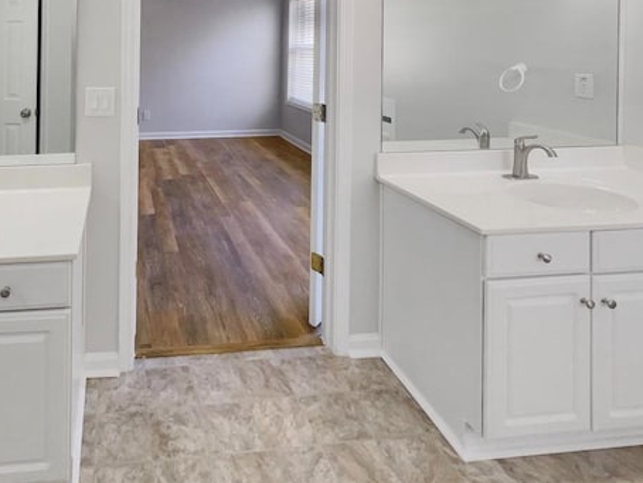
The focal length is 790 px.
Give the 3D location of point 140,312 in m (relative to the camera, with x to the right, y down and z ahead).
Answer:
(-0.89, 0.35, 3.88)

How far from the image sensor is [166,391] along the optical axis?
2.94m

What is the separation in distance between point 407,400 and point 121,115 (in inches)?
58.6

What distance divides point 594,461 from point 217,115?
30.6 feet

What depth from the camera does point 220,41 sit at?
36.0 ft

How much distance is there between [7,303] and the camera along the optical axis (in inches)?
79.0

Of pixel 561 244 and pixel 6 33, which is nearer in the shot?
pixel 561 244

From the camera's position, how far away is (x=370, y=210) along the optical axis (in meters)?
3.19

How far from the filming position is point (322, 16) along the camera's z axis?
321 centimetres

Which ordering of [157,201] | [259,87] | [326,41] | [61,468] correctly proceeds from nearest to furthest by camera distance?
[61,468]
[326,41]
[157,201]
[259,87]

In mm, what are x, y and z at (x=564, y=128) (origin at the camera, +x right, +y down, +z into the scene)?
(1004, -469, 3255)

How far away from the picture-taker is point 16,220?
2.38 meters

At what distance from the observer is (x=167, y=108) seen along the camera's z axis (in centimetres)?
1096

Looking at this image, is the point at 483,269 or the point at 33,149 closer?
the point at 483,269

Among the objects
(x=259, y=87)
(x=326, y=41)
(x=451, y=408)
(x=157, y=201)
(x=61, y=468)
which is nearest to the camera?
(x=61, y=468)

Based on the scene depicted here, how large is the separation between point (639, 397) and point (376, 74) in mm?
1515

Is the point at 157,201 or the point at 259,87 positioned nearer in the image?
the point at 157,201

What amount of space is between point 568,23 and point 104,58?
6.09ft

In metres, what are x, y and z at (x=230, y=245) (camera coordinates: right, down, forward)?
(-0.61, 0.03, 5.30)

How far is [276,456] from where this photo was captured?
8.12 feet

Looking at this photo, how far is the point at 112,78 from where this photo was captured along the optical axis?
2895mm

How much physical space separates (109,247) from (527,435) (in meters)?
1.65

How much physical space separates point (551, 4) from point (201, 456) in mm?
2211
